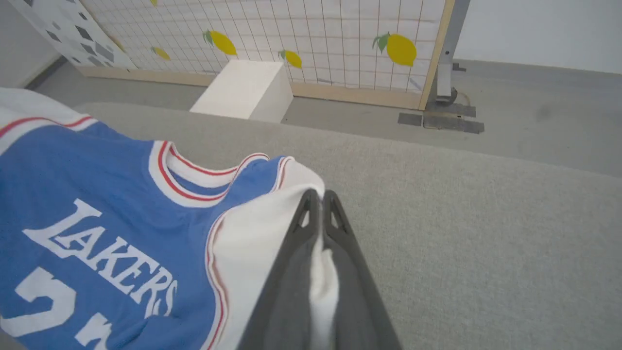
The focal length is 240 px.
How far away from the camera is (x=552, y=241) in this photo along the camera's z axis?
0.21 metres

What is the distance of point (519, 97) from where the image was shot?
0.75 metres

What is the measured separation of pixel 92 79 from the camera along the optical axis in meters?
1.32

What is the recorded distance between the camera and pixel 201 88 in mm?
1064

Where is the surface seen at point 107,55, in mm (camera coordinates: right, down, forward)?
(-970, -561, 1094)

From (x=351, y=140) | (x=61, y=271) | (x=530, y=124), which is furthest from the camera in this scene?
(x=530, y=124)

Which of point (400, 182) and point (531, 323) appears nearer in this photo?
point (531, 323)

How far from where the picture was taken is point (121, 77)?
1.23 meters

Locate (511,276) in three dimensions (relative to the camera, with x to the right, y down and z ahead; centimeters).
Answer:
(17.0, 8.8, 19.9)

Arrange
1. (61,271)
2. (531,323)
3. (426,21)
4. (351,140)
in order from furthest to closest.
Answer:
(426,21) → (351,140) → (61,271) → (531,323)

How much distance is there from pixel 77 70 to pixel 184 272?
1967 millimetres

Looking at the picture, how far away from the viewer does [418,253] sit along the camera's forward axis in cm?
22.0

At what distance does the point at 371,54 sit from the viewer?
0.69 meters

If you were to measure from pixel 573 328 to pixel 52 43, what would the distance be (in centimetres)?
199.2

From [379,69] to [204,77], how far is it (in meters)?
0.73

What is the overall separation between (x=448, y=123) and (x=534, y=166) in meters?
0.52

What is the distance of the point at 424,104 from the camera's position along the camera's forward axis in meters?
0.76

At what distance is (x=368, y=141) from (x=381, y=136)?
1.494 ft

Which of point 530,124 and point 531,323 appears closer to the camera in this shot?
point 531,323

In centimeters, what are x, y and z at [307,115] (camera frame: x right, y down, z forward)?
(-1.5, -21.2, 87.8)

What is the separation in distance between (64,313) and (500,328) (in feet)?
1.20

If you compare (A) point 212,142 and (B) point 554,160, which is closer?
(A) point 212,142

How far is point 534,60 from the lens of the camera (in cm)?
71.2
